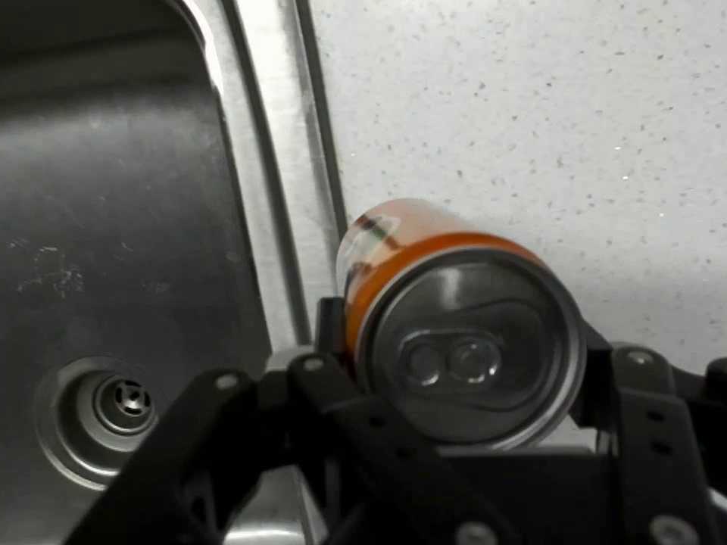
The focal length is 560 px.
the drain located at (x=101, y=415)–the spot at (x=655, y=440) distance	43.3cm.
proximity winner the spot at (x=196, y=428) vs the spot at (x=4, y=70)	The spot at (x=196, y=428).
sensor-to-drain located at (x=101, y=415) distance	43.2cm.
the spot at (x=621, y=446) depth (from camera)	9.2cm.
